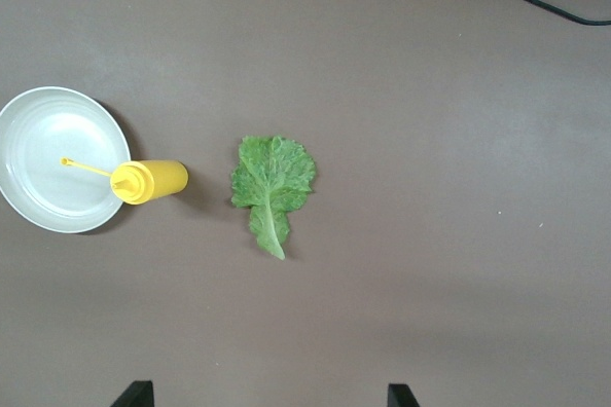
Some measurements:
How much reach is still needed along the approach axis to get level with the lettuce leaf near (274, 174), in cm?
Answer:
About 41.2 cm.
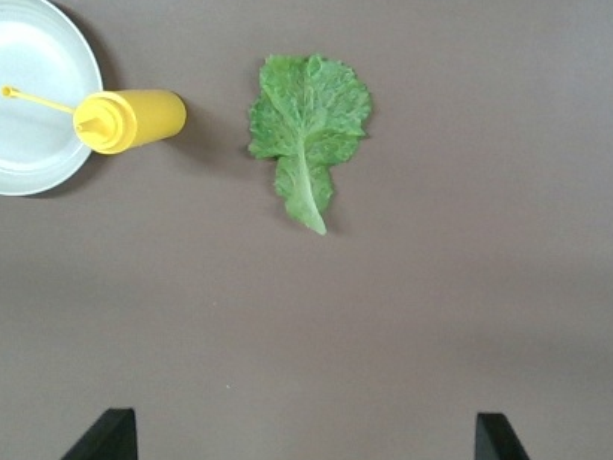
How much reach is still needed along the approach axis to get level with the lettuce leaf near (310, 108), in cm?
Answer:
About 41.2 cm.
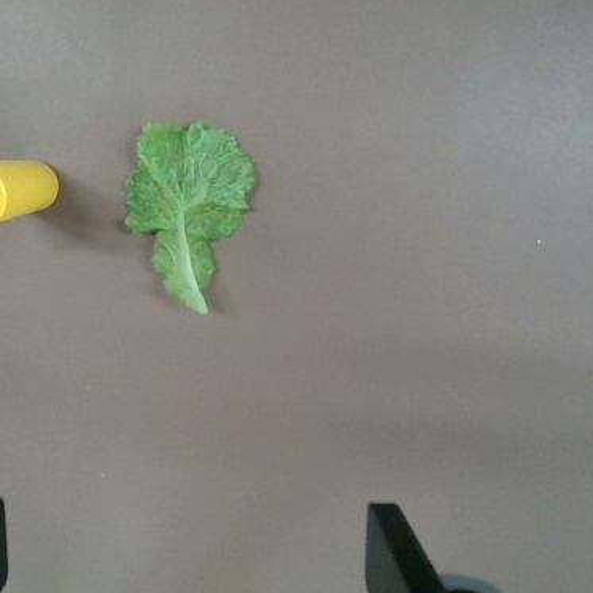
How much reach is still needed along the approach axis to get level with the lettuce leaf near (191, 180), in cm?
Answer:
About 41.4 cm.
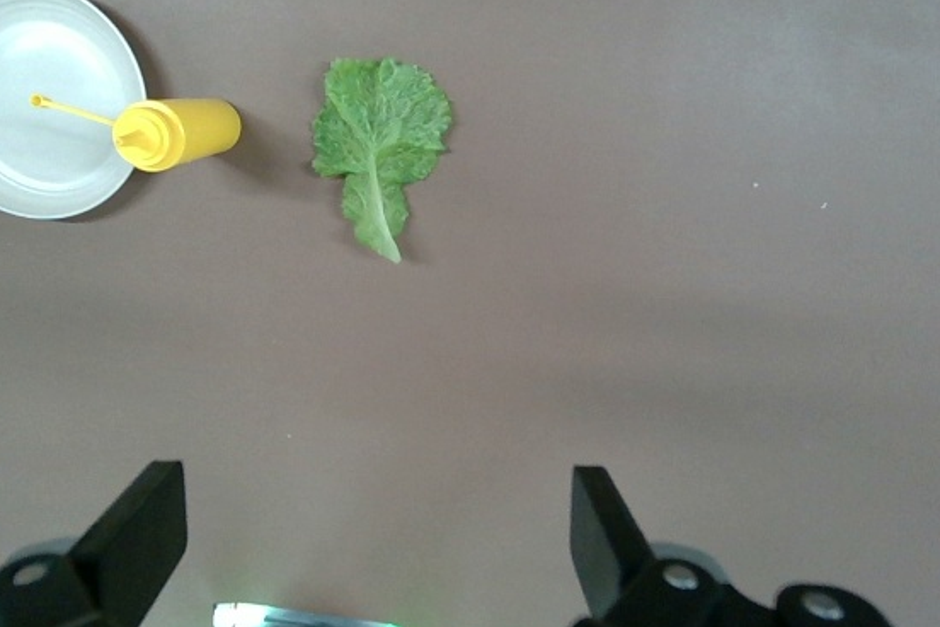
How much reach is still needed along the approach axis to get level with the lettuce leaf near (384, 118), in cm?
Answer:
About 41.4 cm.
